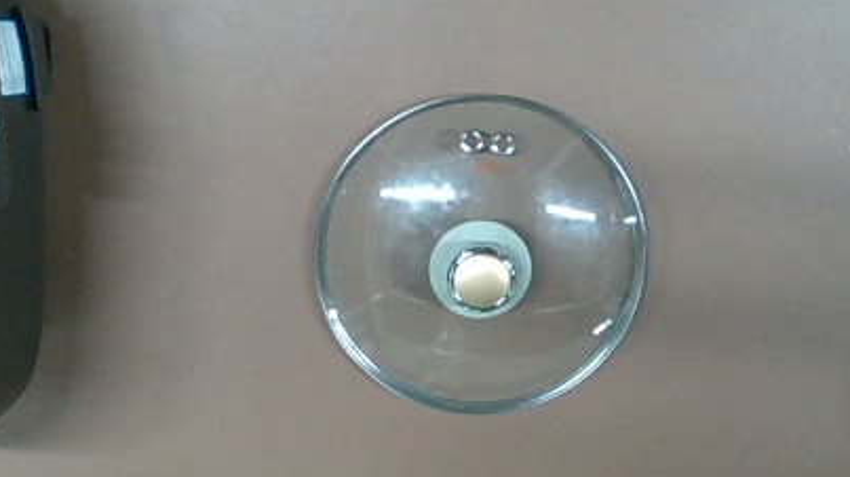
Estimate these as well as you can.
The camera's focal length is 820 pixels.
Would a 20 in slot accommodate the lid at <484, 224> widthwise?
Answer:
yes
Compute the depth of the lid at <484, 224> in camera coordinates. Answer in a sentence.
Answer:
The lid at <484, 224> appears at a camera distance of 565 mm.
